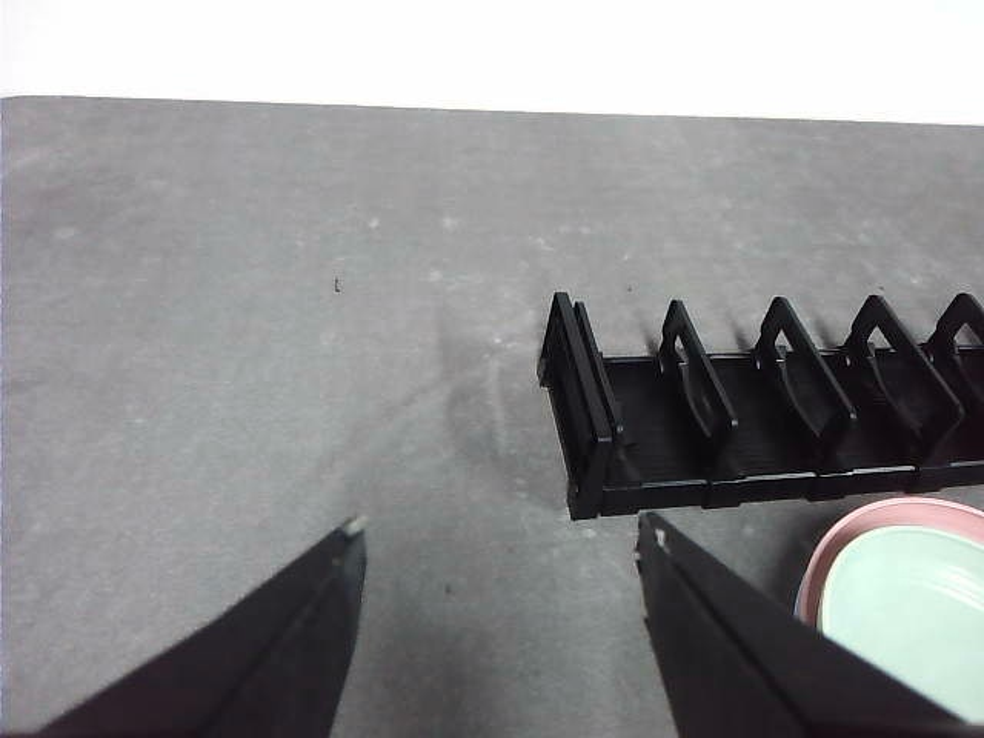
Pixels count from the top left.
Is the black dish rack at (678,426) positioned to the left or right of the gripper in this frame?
Right.

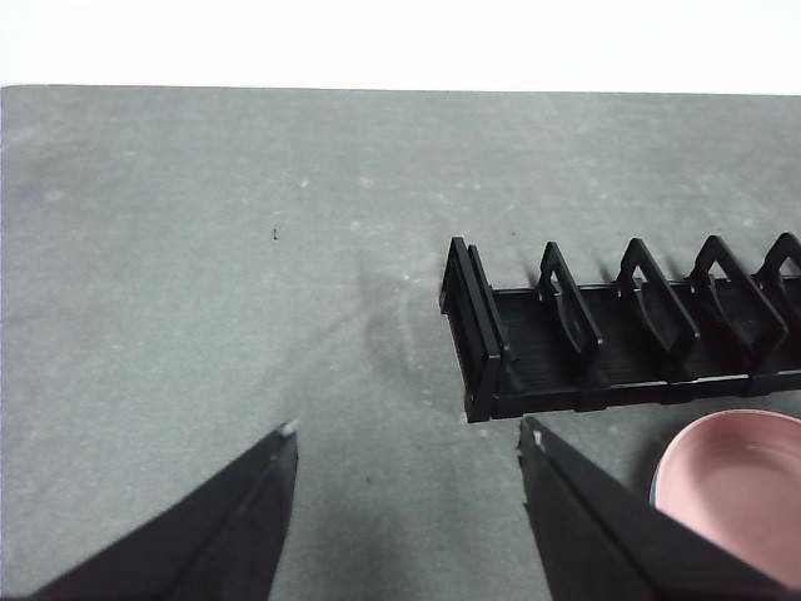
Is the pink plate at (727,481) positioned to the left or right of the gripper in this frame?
Right.

